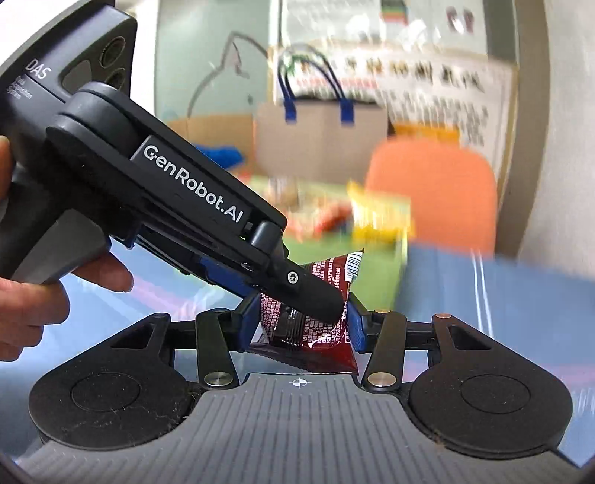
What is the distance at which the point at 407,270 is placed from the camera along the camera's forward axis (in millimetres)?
367

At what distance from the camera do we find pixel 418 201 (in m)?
0.658

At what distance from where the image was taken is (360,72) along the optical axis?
0.905m

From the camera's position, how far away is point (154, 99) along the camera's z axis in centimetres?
139.9

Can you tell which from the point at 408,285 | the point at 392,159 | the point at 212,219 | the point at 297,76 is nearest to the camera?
the point at 212,219

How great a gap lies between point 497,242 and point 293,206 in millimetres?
1007

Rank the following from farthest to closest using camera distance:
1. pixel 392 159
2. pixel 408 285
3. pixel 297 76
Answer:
pixel 297 76
pixel 392 159
pixel 408 285

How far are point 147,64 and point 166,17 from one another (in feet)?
1.110

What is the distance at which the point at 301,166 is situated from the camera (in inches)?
34.25

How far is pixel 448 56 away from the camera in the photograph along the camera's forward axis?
734mm

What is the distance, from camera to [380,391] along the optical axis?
0.055 meters

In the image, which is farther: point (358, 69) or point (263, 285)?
point (358, 69)

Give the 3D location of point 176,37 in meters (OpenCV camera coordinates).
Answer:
(-0.725, -1.124, 1.171)

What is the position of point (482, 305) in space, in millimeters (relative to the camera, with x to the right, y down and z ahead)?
(226, 90, 291)

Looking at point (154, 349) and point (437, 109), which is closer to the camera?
point (154, 349)

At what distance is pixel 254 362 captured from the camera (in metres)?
0.226

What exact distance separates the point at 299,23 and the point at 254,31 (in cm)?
24.6

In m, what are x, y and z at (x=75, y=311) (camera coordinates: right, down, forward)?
(-0.288, 0.097, 0.252)

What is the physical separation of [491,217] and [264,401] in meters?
0.733

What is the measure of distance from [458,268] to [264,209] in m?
0.370

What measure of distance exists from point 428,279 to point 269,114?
0.733 m

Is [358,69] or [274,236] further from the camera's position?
[358,69]

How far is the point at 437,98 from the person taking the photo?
82.5cm
